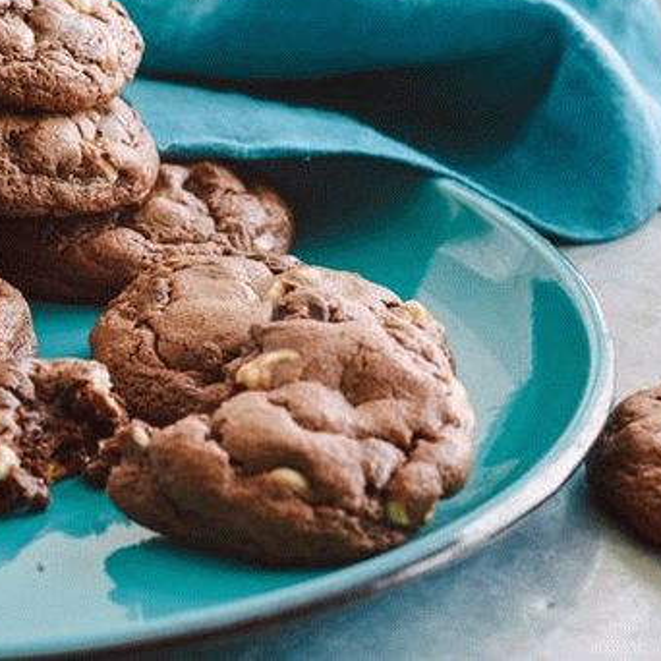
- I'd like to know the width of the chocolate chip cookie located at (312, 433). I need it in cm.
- The real width of the chocolate chip cookie located at (312, 433) is roughly 6.7 centimetres.
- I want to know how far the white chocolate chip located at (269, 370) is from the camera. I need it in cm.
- Along the camera's viewing axis, the white chocolate chip located at (269, 370) is 55.0 centimetres out.
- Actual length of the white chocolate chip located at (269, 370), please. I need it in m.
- The longest visible dimension of the white chocolate chip located at (269, 370) is 0.013 metres.
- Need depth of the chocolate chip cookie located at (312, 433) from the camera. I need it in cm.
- The chocolate chip cookie located at (312, 433) has a depth from the camera of 53.4 centimetres.
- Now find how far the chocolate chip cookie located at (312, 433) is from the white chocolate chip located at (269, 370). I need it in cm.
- The distance separating the white chocolate chip located at (269, 370) and the chocolate chip cookie located at (312, 433) is roughly 2.1 centimetres.
